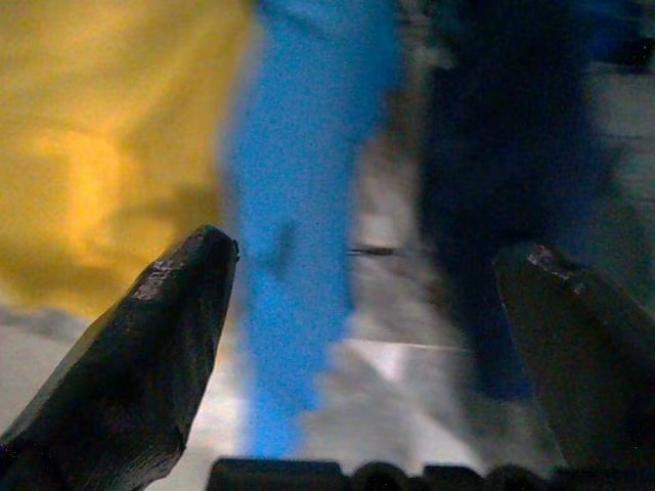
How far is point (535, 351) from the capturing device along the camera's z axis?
0.287ft

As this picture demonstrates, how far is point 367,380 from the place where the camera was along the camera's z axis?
0.84 meters

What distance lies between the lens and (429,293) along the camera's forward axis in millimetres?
969

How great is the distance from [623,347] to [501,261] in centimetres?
3.9

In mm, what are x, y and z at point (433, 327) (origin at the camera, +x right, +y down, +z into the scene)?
(224, 193, 911)

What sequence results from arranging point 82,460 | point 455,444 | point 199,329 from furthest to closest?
1. point 455,444
2. point 199,329
3. point 82,460

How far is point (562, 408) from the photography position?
0.08m

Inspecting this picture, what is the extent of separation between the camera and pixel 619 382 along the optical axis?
0.06 meters

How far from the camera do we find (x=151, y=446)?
0.07m

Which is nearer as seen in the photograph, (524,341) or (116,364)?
(116,364)

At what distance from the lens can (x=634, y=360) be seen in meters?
0.06

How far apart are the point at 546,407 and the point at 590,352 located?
2.2 centimetres

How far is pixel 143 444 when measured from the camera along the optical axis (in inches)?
2.52

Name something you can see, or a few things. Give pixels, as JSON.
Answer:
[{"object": "blue garment", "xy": [307, 204]}]

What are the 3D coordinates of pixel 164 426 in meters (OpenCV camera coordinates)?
(-0.028, 0.031, 0.068)

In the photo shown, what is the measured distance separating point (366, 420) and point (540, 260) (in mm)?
789

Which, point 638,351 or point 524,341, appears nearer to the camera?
point 638,351
